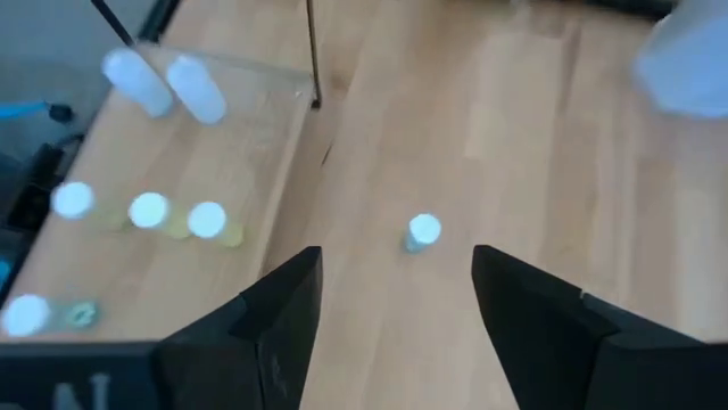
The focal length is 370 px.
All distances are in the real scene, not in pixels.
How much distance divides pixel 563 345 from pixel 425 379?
30.5cm

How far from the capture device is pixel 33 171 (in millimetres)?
336

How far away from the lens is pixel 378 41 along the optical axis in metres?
0.445

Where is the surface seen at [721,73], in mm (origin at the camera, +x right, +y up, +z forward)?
(354, 127, 357)

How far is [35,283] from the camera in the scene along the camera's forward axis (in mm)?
307

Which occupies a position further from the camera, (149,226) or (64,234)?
(64,234)

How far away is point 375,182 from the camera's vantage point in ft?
1.286

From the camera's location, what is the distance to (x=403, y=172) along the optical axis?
1.300 feet

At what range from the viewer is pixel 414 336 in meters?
0.348

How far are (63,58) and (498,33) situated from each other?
171.4 centimetres

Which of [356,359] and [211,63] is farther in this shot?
[211,63]

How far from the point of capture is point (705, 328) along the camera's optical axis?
14.04 inches

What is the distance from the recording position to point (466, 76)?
1.423 ft

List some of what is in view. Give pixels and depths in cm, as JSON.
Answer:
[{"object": "lone bottle", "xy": [423, 232], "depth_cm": 31.4}]

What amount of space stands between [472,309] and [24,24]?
2.035 metres

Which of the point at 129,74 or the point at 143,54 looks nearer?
the point at 129,74

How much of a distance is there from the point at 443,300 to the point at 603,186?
0.220 m

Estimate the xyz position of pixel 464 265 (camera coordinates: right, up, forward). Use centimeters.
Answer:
(10.3, -6.3, 36.9)
